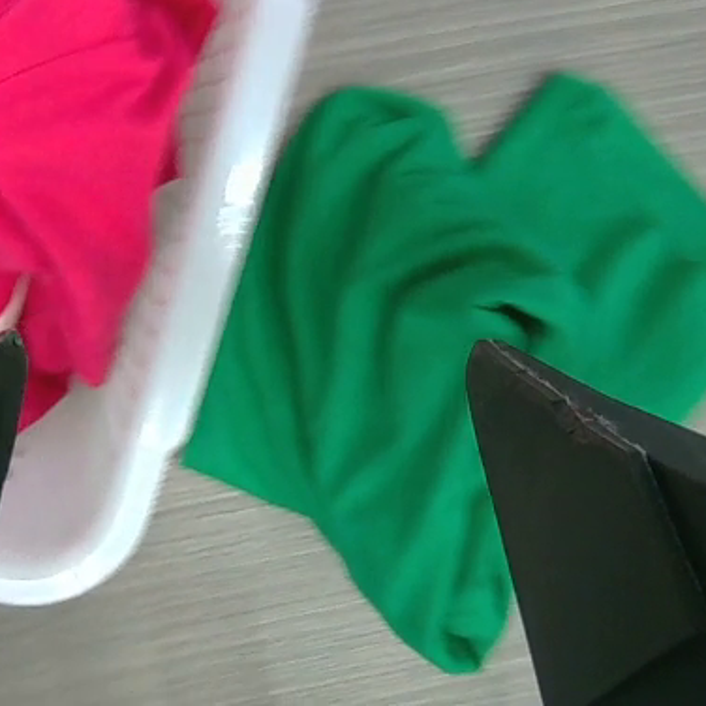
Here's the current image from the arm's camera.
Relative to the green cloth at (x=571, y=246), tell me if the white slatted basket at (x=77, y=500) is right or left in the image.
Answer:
left
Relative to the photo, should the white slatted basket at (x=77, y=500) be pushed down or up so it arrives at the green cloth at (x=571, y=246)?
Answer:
up
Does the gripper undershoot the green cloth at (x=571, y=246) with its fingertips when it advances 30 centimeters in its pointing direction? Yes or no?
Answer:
No.
